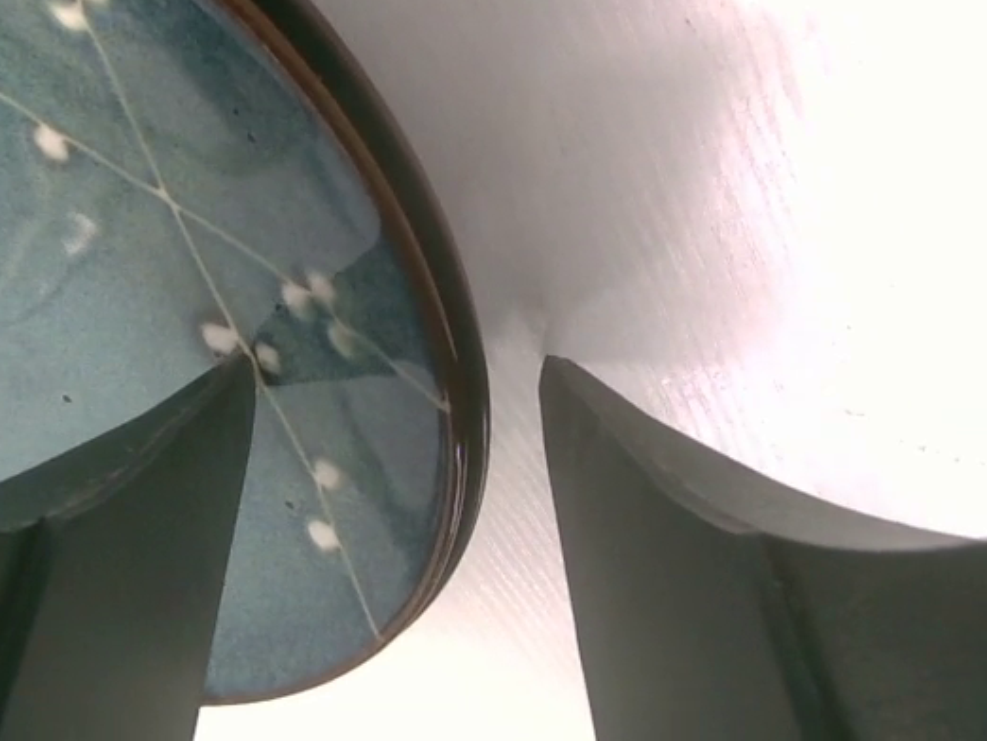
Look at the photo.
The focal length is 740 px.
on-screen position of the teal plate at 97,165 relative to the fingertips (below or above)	Above.
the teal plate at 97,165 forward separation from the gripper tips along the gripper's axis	2 cm.
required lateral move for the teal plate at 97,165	Left.
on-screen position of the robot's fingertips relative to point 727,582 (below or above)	Above.
